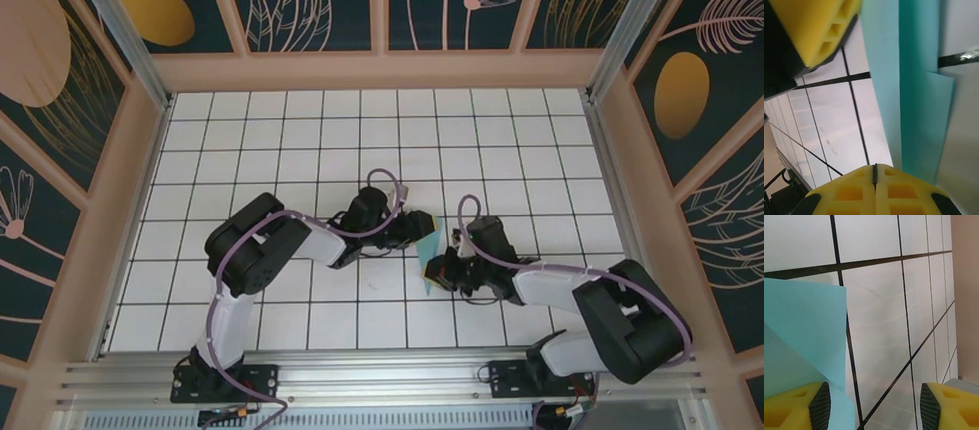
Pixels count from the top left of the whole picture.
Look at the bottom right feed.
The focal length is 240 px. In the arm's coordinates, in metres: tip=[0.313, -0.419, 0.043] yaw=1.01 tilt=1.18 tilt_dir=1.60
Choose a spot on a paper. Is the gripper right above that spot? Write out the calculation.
Paper: pixel (772, 335)
Spot straight below the gripper: (812, 383)
Offset right in the image ≈ -0.023 m
Offset up in the image ≈ 0.023 m
Image right, in the arm's axes = (cos(yaw), sin(yaw)) = (cos(1.01), sin(1.01)) = (0.532, 0.847)
Image up, in the arm's axes = (-sin(yaw), cos(yaw)) = (-0.847, 0.532)
Move = offset right × image right + offset up × image up = -0.023 × (0.532, 0.847) + 0.023 × (-0.847, 0.532) = (-0.032, -0.007) m
Goal = tip + move = (0.313, -0.419) + (-0.032, -0.007) = (0.281, -0.426) m
Length of the move = √((-0.032)² + (-0.007)²) = 0.033 m
Lined up (within 0.02 m)? 0.033 ≥ 0.02, so no
